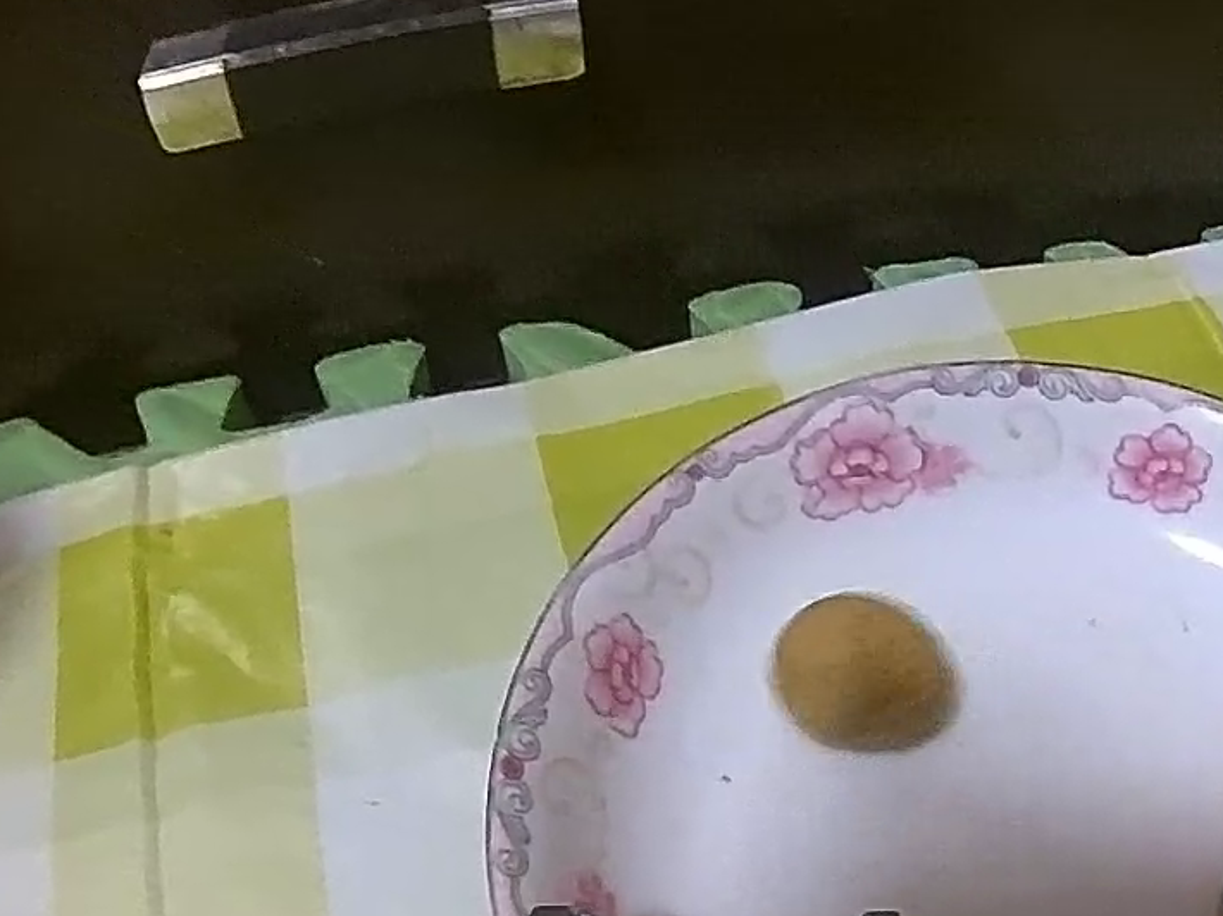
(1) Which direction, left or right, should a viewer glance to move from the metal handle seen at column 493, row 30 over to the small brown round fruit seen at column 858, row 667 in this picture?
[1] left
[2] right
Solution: 2
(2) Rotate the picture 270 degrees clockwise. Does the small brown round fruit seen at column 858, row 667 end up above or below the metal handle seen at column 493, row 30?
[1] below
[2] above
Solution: 2
